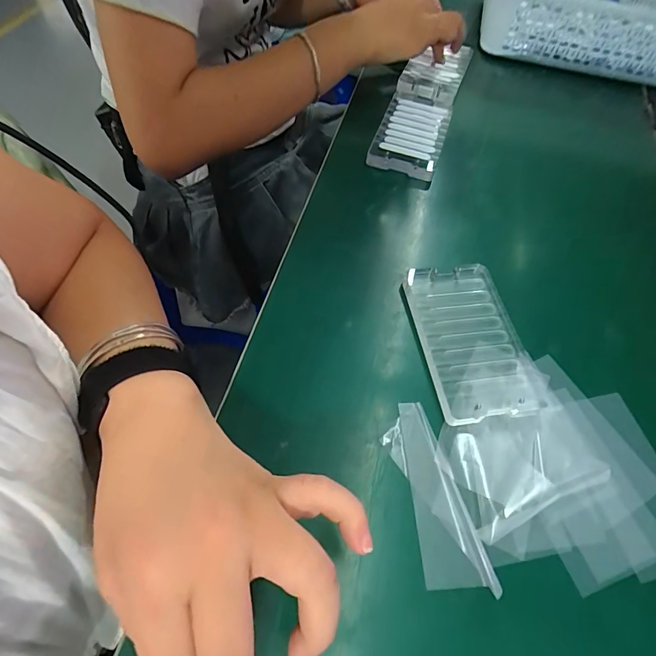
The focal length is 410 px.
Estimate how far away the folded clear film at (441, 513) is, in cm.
23.8
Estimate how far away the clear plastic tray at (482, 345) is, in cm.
29.4
